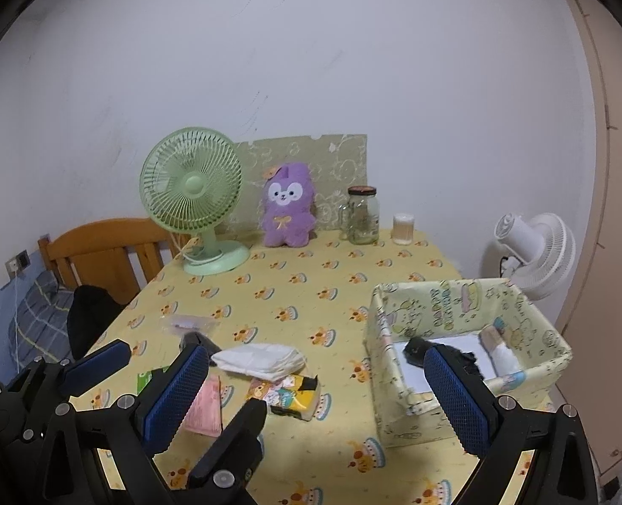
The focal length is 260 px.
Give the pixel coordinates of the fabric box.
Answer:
(440, 306)

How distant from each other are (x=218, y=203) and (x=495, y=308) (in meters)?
0.524

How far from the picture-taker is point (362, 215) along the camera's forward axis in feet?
2.078

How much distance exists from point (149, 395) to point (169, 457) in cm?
22.3

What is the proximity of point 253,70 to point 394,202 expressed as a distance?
0.563 meters

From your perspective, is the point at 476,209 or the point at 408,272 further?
the point at 476,209

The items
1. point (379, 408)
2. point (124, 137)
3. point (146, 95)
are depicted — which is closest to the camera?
point (379, 408)

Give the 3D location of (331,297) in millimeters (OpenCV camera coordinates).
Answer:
(36, 78, 454)

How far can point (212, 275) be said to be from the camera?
562 millimetres

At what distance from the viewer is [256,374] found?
249 mm

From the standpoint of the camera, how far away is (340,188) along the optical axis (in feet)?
2.385

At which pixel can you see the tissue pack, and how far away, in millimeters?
(290, 395), 239 millimeters

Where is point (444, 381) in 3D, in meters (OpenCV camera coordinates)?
(0.052, 0.049, 0.082)

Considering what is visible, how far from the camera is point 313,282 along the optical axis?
0.504 metres

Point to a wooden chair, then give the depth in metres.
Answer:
(105, 256), 0.798 metres

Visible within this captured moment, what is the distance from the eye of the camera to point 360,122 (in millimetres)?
648

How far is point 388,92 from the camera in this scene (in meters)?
0.606

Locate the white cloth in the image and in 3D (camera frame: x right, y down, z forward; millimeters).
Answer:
(260, 359), at (-55, 115, 262)

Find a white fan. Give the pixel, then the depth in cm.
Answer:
(533, 256), 56.0 cm

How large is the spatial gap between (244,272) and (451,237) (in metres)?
0.643

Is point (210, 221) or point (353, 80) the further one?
point (353, 80)

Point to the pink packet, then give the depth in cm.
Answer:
(205,408), 23.3 cm

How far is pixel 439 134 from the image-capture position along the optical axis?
25.28 inches
